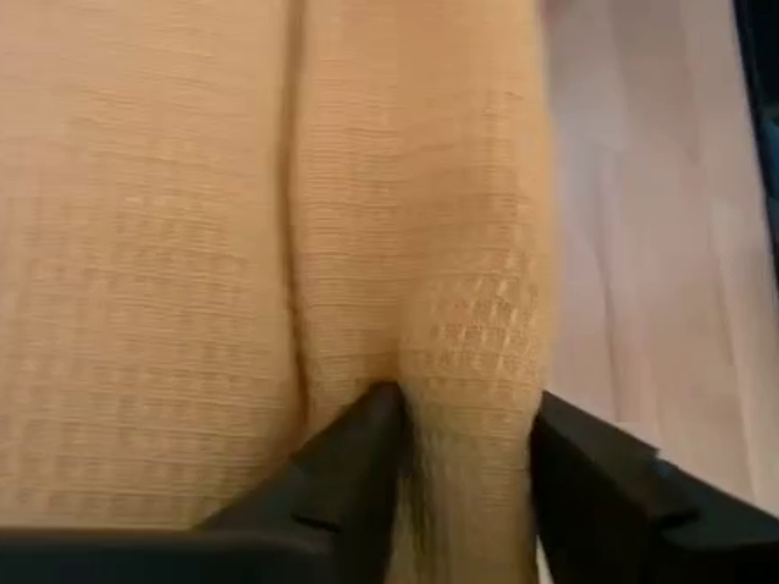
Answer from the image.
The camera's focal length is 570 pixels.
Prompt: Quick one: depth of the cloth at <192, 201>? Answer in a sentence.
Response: The distance between the lens and the cloth at <192, 201> is 10.5 cm.

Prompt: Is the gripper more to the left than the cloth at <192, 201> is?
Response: no

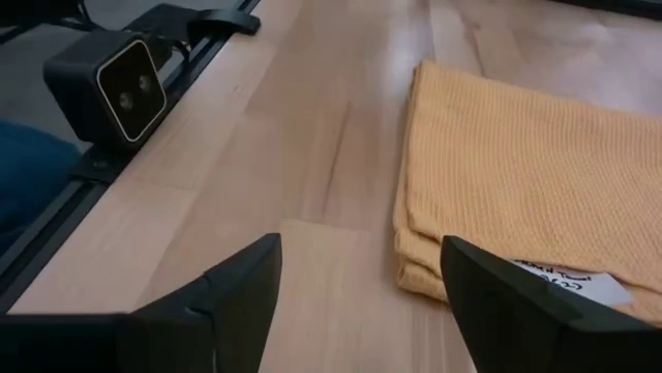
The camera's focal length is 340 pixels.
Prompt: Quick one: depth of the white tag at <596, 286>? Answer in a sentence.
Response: The distance between the lens and the white tag at <596, 286> is 16.2 cm.

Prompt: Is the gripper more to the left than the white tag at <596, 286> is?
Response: yes

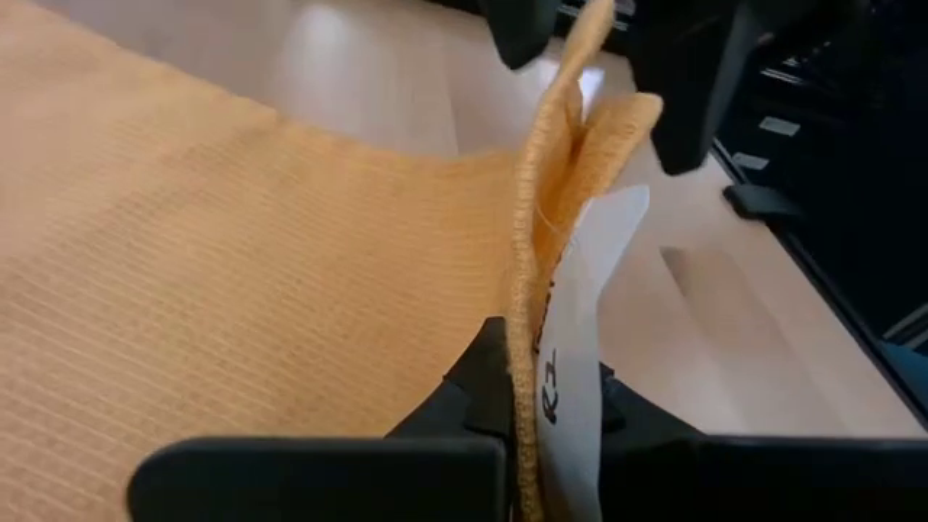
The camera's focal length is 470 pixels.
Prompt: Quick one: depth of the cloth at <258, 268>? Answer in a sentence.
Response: The distance between the lens and the cloth at <258, 268> is 16.1 cm.

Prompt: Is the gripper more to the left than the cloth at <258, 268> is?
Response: no

